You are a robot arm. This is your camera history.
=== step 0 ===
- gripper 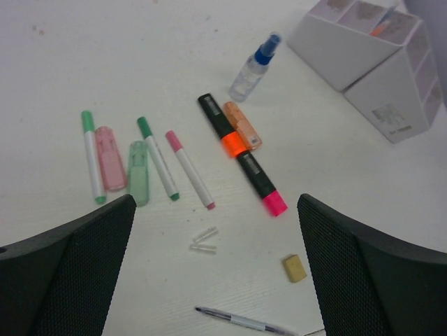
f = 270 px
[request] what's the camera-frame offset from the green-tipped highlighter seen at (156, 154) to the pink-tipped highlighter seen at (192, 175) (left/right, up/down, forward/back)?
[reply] 49 mm right, 28 mm down, 9 mm forward
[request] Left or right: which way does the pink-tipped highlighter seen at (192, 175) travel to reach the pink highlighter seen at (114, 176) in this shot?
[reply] left
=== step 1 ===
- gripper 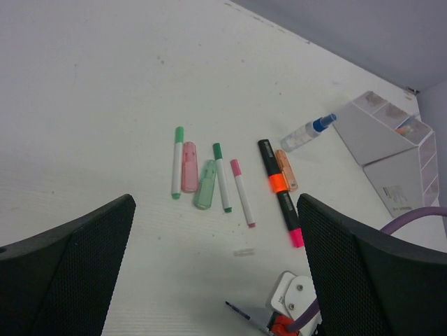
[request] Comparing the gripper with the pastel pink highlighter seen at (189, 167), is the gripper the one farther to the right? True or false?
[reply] true
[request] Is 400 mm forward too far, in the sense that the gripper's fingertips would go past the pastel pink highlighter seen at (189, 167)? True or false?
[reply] true
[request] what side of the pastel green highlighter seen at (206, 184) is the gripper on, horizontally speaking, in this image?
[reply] right
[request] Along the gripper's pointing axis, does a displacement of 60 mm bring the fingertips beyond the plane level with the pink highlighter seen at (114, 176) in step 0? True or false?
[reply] false
